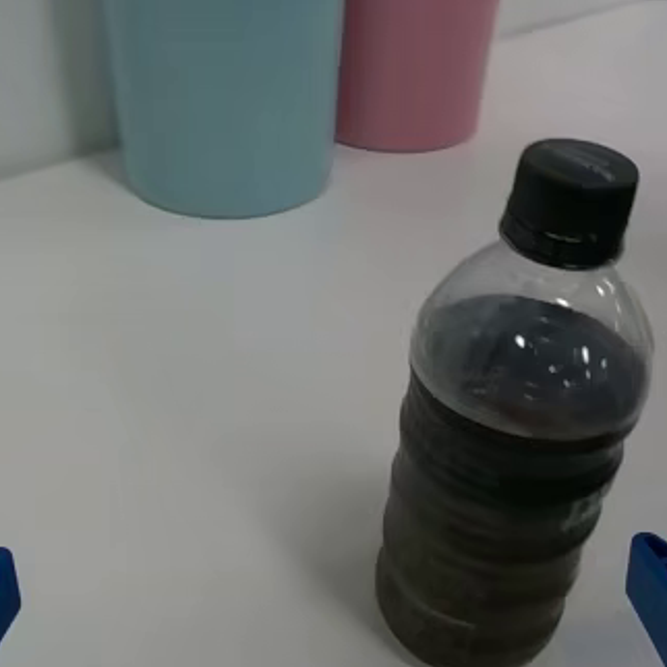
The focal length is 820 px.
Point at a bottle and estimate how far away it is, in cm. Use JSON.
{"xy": [518, 407], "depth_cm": 21.2}
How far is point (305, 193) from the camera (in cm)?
56.0
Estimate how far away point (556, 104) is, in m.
0.736
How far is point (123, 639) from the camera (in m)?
0.294
